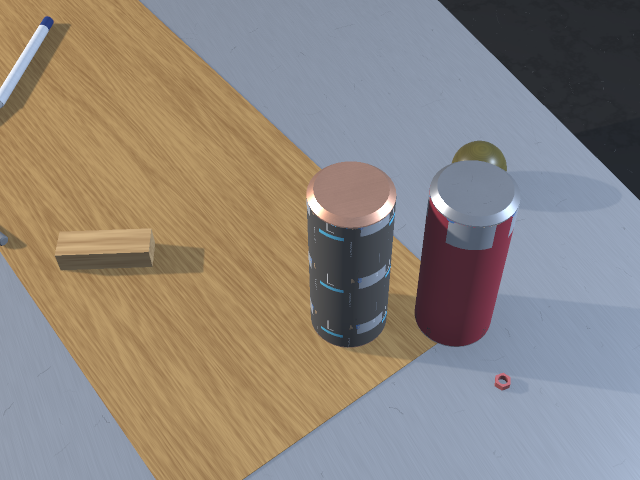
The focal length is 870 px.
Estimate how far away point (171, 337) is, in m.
0.60
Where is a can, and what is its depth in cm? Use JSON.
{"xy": [464, 250], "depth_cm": 51.0}
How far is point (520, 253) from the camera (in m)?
0.65
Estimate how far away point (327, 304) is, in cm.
55.8
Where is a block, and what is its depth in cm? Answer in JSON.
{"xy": [105, 249], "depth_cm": 63.0}
